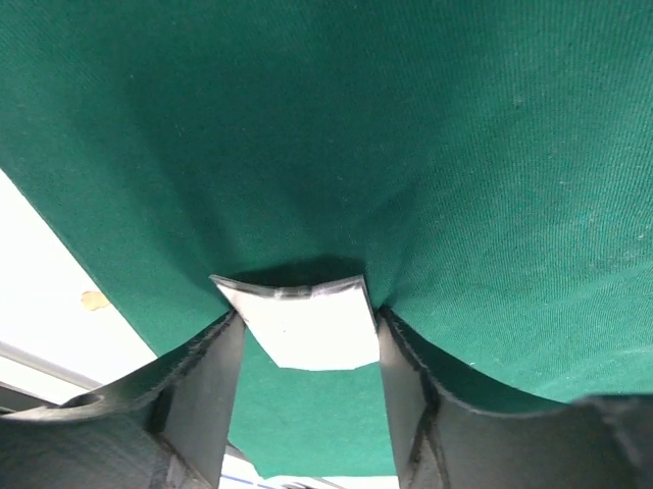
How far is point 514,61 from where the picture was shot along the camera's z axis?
0.227 ft

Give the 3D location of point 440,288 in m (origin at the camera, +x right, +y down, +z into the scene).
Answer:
(0.035, 0.014, 0.131)

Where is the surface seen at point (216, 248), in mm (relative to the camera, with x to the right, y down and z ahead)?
(-33, 0, 113)

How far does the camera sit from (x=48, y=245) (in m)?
0.12

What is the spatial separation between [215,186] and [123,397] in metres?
0.05

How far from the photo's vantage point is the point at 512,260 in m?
0.12

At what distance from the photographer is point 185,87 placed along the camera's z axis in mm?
73

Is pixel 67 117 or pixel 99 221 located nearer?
pixel 67 117

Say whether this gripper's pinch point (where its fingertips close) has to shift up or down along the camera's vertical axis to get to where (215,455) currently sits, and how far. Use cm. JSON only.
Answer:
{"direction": "down", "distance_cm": 3.3}

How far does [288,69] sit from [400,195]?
40mm

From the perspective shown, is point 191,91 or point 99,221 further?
point 99,221

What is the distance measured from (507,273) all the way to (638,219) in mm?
36

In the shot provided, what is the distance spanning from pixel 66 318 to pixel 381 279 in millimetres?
126

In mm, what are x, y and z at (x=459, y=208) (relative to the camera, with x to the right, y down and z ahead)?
(32, -10, 100)

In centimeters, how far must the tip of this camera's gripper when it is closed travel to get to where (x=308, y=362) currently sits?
3.6

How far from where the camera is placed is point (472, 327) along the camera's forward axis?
15.4 cm

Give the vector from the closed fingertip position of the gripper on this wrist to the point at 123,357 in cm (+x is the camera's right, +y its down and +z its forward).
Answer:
(-9.2, 2.8, 4.0)

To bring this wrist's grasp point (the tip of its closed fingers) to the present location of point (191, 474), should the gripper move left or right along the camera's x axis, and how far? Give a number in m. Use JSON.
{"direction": "left", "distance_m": 0.024}

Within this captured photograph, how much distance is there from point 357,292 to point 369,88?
0.226 ft

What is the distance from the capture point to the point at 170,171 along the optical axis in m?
0.09

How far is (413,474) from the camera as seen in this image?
0.09 meters

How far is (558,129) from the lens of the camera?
8.0 cm

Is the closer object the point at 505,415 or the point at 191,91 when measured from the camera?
the point at 505,415

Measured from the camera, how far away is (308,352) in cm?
16.4

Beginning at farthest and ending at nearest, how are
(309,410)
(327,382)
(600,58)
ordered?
(309,410) > (327,382) > (600,58)

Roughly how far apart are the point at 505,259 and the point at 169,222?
9.5 centimetres

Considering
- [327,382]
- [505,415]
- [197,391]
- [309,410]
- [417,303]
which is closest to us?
[505,415]
